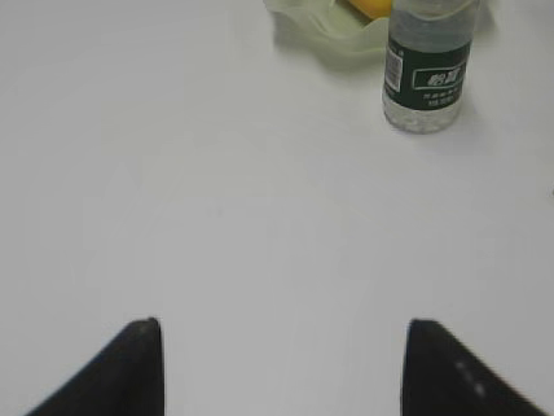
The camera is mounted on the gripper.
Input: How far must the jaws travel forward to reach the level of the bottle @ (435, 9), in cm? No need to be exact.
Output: ~33 cm
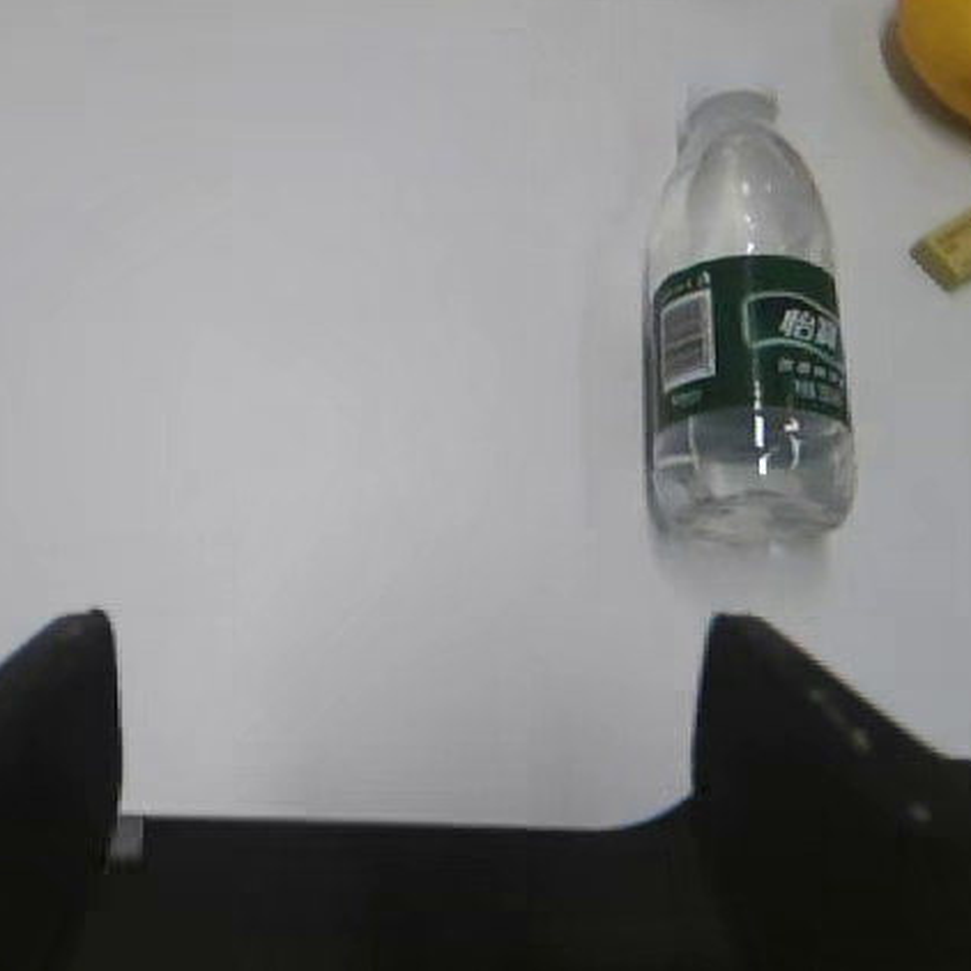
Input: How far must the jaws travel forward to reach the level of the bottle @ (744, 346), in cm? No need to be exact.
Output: ~23 cm
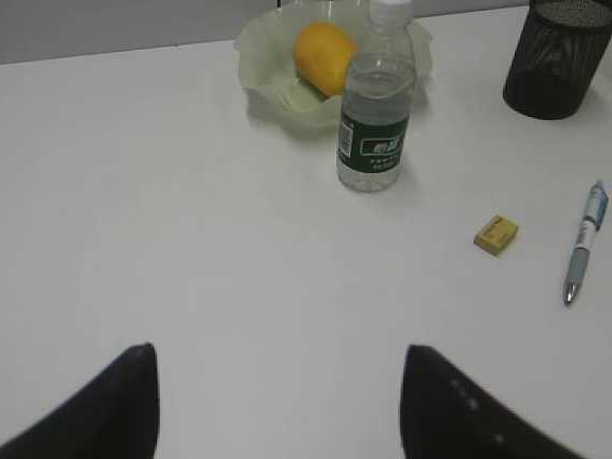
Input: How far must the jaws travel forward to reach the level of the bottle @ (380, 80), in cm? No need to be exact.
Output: ~34 cm
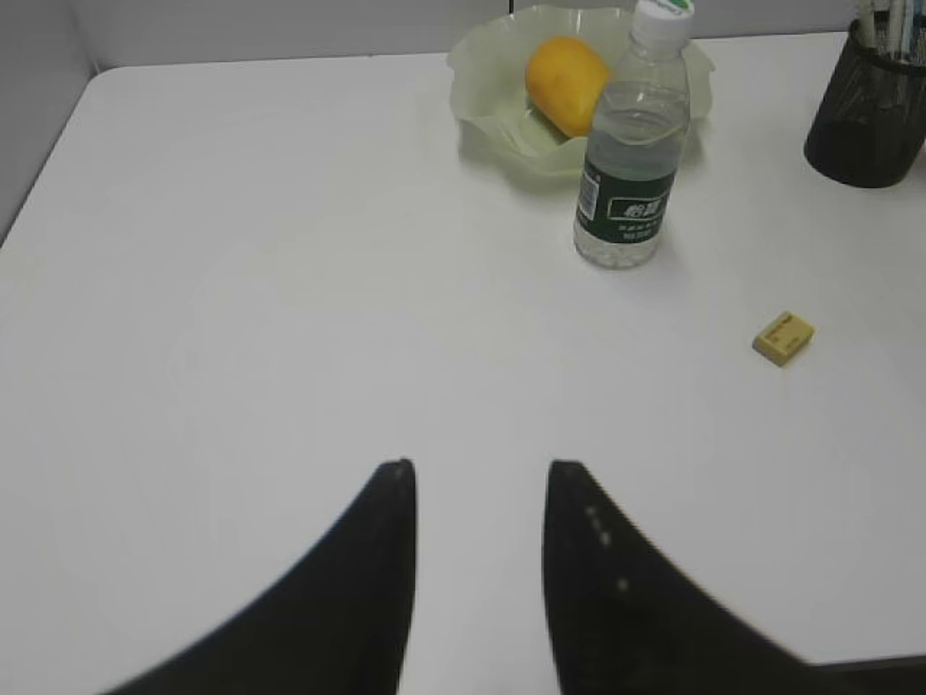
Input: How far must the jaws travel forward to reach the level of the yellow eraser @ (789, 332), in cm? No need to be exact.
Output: ~31 cm
